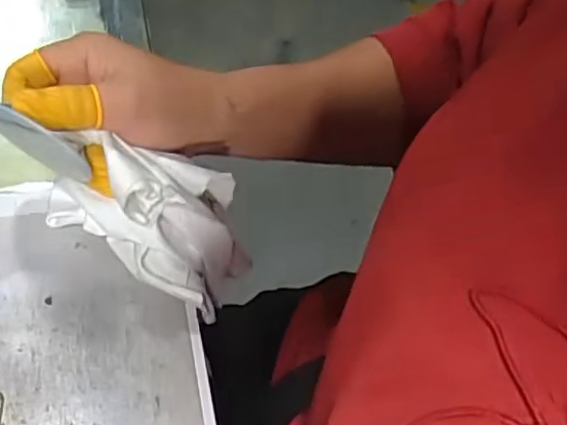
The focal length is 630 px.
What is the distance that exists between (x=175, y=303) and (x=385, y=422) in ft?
0.447

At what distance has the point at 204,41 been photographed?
4.554 ft

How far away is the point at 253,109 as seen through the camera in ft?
1.103

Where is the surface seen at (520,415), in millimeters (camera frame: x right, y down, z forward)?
(61, 55, 190)

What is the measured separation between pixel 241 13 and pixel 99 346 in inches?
47.17

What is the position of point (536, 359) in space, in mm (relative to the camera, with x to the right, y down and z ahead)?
(66, 40, 193)

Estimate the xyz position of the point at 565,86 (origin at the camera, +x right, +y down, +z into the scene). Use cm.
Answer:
(8.3, -3.9, 21.7)

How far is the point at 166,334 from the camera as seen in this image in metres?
0.316

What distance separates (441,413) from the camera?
0.206 metres

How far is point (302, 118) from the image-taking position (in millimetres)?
359

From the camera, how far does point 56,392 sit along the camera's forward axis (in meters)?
0.291

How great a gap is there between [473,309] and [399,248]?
2.12 inches

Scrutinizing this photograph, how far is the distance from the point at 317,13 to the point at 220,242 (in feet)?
3.899

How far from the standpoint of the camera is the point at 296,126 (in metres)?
0.360

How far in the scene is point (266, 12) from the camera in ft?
4.617

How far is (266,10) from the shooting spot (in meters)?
1.406

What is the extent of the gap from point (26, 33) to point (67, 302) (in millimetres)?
178

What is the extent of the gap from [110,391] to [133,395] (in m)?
0.012
